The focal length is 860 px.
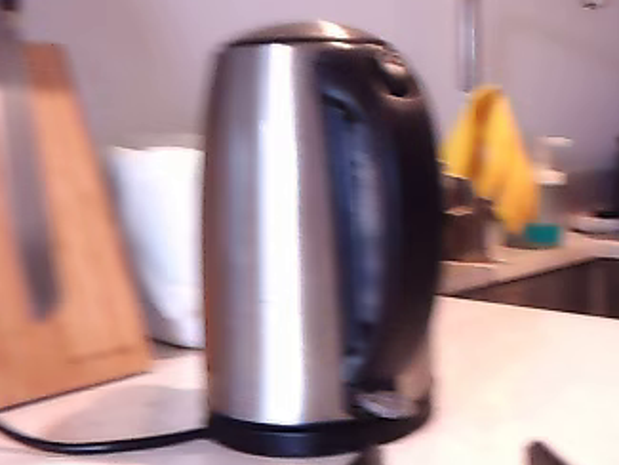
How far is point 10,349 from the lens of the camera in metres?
0.67

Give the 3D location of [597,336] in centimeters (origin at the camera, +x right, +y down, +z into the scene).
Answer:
(25.1, 9.1, 72.7)

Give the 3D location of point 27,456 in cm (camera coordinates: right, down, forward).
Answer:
(-16.5, 13.4, 53.5)

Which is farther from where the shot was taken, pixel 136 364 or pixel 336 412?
pixel 136 364

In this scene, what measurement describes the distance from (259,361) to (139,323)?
10.64 inches

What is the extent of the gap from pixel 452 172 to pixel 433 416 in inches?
24.20

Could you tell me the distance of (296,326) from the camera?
485 millimetres

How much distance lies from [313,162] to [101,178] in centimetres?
31.2

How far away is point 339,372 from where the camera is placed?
486 millimetres

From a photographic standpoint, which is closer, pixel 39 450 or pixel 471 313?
pixel 39 450

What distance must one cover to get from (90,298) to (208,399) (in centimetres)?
21.1

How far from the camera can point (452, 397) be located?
1.924 ft

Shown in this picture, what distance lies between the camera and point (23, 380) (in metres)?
0.67

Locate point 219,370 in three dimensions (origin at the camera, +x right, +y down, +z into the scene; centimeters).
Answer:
(-5.3, 8.2, 51.9)

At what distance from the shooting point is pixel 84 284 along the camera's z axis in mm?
713

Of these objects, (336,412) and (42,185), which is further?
(42,185)

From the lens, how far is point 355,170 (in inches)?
18.19

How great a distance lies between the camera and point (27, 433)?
1.924 ft

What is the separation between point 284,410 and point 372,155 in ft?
0.51

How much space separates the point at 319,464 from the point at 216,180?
0.553 ft

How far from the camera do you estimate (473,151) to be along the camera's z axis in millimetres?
1100
